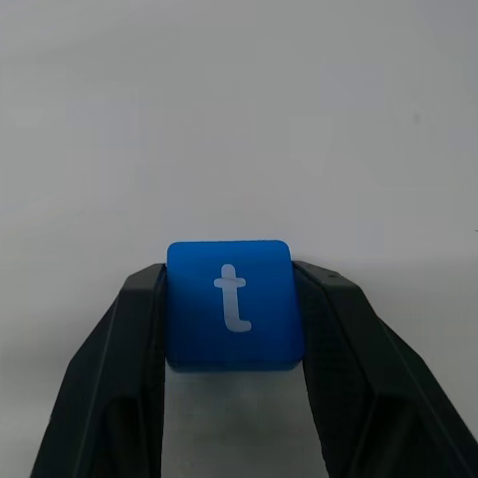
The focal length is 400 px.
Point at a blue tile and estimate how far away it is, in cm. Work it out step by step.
Pixel: (234, 319)
Edge pixels: (235, 242), (235, 368)
Span in pixels = 368 - 242 = 126 px
Actual span ≈ 3.0 cm
Depth = focal length * actual span / span in pixels = 400 * 3.0 / 126 = 9.5 cm
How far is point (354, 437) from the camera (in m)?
0.064
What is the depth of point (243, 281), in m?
0.092
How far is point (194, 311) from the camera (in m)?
0.090
